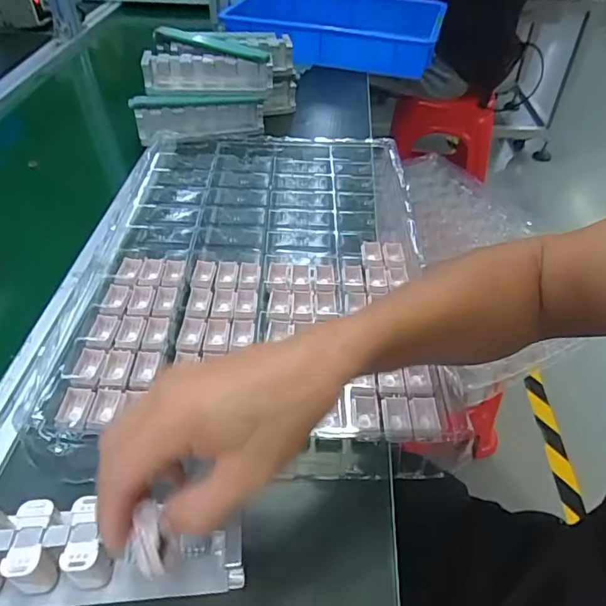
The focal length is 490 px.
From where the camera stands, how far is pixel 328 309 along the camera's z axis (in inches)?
19.34

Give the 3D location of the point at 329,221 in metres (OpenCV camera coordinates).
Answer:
(0.033, -0.100, 0.600)

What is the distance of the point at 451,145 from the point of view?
7.223ft

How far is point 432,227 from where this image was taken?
0.907 metres

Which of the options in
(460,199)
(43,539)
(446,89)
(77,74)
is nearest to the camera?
(43,539)

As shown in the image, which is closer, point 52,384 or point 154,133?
point 52,384

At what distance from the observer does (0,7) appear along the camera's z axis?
1085 mm

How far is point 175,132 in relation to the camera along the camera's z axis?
28.91 inches

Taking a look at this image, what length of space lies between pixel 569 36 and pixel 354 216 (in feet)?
6.454

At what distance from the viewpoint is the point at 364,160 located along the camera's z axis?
721 millimetres

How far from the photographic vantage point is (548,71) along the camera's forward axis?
2.046 metres

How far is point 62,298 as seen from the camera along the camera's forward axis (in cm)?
51.5

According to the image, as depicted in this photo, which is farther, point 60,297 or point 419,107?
point 419,107

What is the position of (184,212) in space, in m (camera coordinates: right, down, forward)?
(-0.150, -0.114, 0.619)

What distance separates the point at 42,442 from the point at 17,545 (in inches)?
3.15

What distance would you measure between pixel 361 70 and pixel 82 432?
0.899 metres

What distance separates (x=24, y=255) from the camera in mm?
1221

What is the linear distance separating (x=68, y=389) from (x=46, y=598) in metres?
0.156

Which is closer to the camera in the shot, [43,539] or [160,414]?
[160,414]

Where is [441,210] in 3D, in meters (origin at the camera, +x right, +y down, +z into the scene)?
(0.276, -0.184, 0.978)

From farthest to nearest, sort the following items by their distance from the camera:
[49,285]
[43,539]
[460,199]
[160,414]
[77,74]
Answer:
1. [49,285]
2. [77,74]
3. [460,199]
4. [43,539]
5. [160,414]

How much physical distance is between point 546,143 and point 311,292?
88.03 inches

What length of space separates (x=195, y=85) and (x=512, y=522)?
0.710 meters
